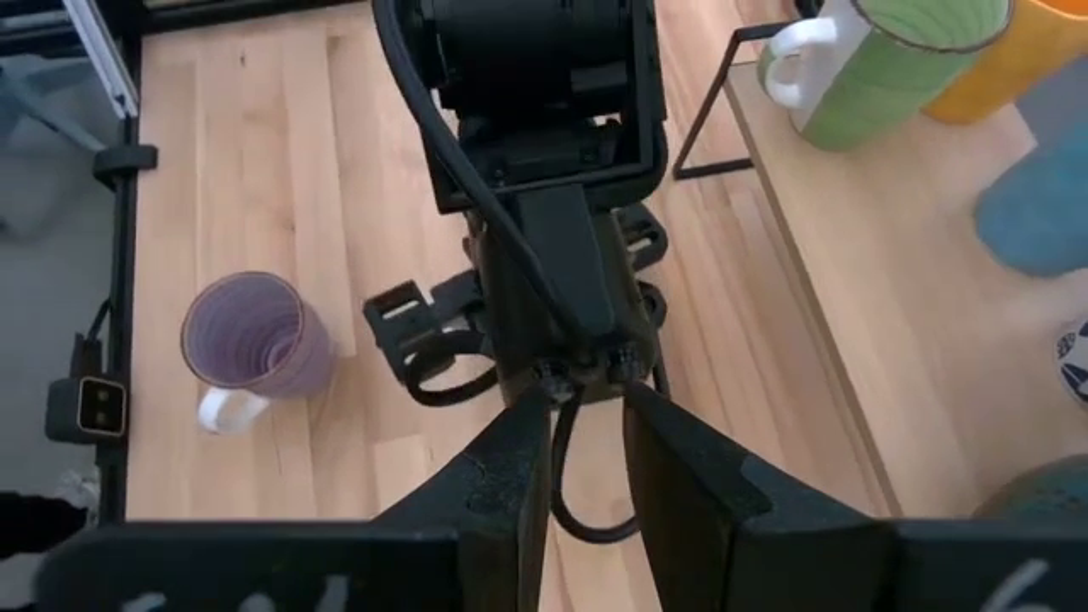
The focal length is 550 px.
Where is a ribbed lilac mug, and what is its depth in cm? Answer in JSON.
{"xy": [255, 334], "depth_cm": 44.9}
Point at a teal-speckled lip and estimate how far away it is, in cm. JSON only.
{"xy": [983, 43], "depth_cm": 28.4}
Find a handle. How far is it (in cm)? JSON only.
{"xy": [232, 407], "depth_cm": 39.2}
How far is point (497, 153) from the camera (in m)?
0.188
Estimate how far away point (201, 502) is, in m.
0.436
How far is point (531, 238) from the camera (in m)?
0.176
